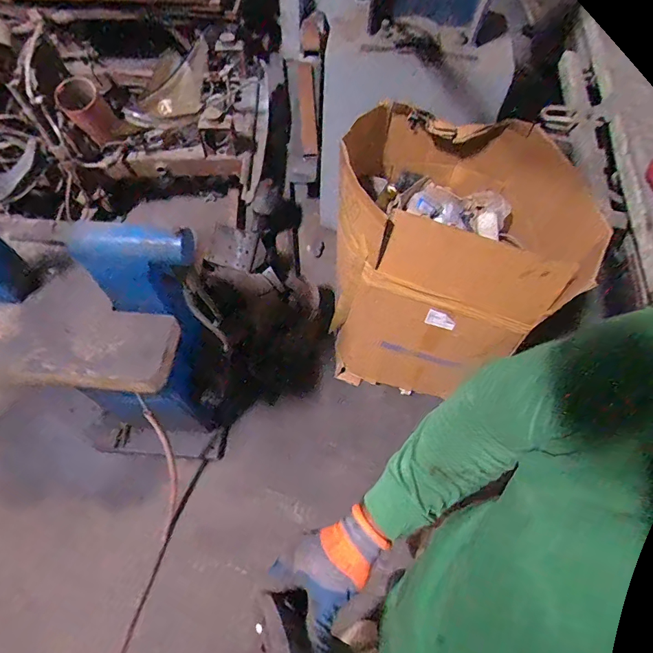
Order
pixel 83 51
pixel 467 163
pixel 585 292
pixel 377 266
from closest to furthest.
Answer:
pixel 585 292, pixel 377 266, pixel 467 163, pixel 83 51

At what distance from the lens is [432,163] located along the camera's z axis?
144.3 cm

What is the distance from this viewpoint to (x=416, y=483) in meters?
0.454

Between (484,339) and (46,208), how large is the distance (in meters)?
1.820

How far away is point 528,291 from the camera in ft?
3.502

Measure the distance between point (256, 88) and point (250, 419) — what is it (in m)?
1.537

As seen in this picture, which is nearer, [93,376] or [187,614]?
[93,376]

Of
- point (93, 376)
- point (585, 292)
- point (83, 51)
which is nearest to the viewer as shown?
point (93, 376)

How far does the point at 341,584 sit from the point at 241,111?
199.9cm

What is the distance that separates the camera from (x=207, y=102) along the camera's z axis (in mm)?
1832

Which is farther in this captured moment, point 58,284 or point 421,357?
point 421,357

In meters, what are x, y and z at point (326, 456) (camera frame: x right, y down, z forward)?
(-0.001, 0.458, 1.465)

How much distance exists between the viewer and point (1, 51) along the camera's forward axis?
5.225ft

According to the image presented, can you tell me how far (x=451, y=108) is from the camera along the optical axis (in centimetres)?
141.4

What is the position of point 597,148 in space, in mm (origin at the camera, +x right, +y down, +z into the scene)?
(715, -468, 1093)

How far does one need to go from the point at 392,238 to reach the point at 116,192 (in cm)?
136.3

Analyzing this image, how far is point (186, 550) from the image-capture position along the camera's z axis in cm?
128.8

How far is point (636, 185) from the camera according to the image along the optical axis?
113.9cm

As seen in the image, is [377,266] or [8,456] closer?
[377,266]

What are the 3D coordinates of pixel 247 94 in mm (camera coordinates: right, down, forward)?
(-364, -1073, 1917)

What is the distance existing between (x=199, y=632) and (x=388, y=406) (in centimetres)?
91.2

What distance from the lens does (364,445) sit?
149.0 cm

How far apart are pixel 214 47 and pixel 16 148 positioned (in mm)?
947
